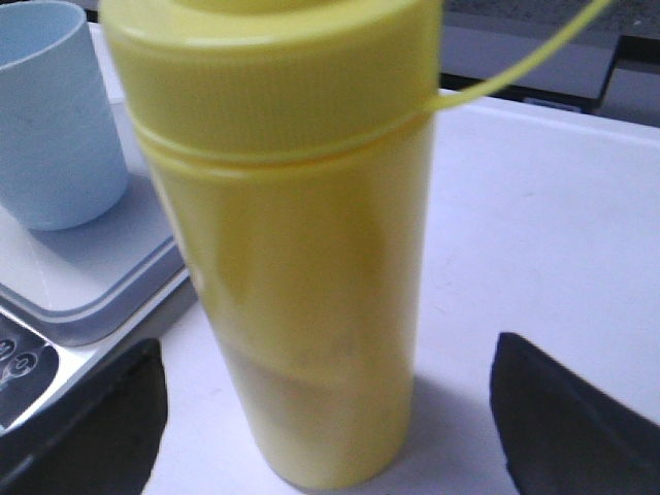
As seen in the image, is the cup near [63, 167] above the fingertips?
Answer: yes
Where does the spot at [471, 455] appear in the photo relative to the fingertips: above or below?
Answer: below
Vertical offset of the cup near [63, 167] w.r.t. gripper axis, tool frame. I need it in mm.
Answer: up: 22
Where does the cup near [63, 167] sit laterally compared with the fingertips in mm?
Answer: left: 116
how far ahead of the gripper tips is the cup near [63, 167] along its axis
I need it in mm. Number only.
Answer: 115
